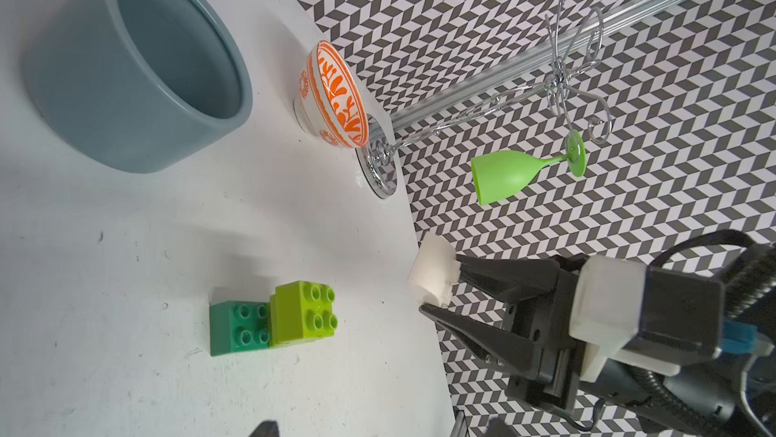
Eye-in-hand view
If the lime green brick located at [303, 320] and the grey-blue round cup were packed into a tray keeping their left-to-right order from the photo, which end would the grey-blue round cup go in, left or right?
left

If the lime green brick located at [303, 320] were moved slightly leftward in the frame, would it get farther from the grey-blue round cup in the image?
no

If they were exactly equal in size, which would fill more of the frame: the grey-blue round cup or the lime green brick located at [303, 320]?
the grey-blue round cup

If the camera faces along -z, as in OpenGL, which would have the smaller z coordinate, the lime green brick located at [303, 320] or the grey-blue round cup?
the lime green brick

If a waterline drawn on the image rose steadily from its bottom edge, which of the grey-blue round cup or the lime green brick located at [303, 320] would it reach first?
the lime green brick

